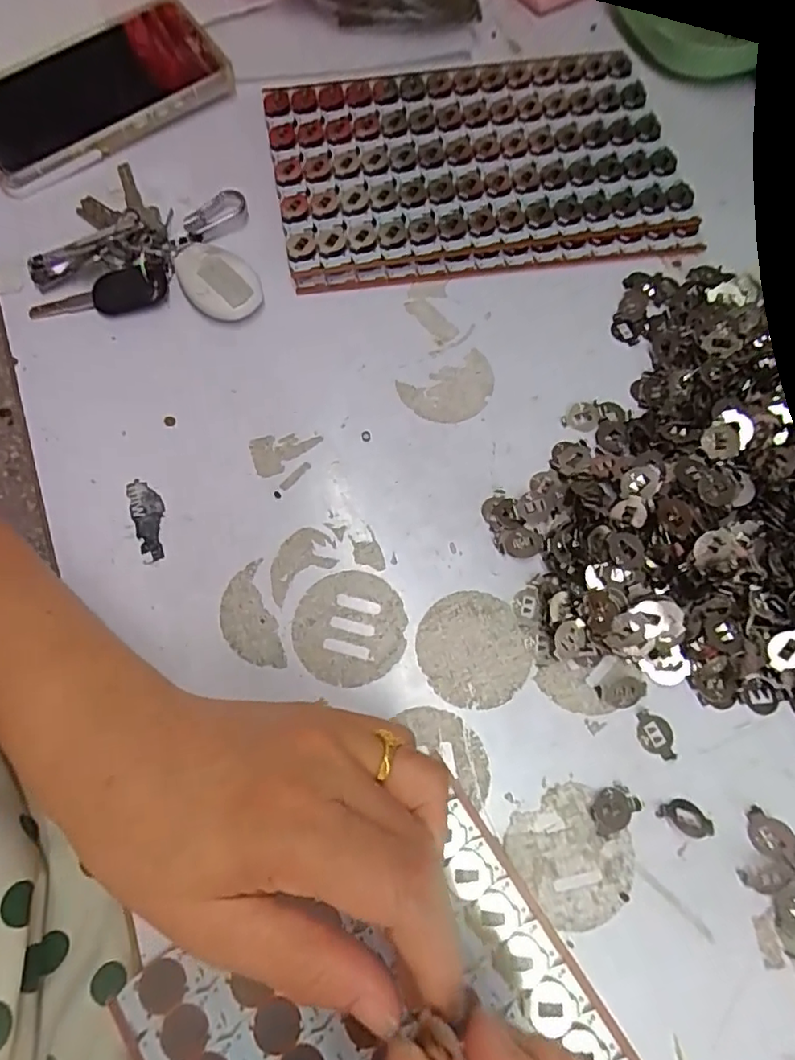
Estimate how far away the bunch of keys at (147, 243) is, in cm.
33.7
